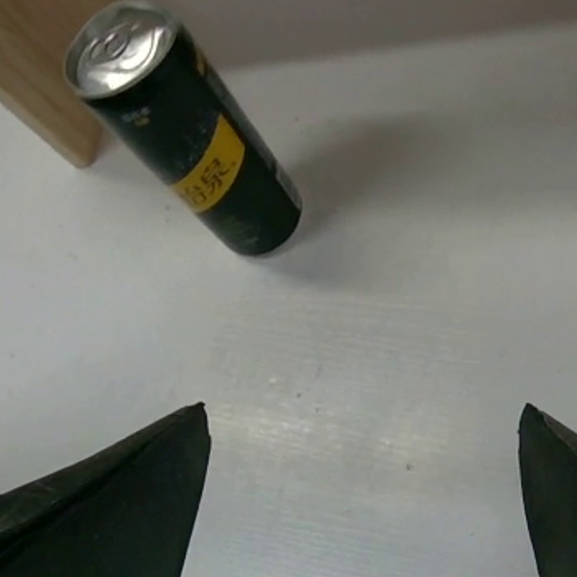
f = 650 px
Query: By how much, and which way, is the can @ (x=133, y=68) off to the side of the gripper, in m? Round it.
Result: Best guess: 0.10m left.
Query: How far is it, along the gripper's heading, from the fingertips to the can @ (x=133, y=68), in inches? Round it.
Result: Something like 7in.
